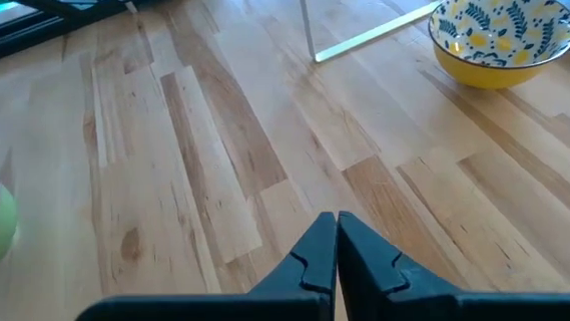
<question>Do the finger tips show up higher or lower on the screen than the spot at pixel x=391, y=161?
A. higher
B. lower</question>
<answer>B</answer>
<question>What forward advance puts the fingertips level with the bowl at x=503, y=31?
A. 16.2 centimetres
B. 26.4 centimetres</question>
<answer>B</answer>
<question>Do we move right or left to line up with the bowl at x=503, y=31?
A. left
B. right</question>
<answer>B</answer>
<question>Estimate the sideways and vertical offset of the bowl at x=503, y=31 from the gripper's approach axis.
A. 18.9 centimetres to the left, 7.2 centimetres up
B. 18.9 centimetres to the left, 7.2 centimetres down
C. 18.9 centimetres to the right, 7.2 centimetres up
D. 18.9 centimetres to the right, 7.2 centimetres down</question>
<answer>C</answer>
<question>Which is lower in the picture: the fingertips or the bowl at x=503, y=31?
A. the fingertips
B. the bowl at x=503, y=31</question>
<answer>A</answer>
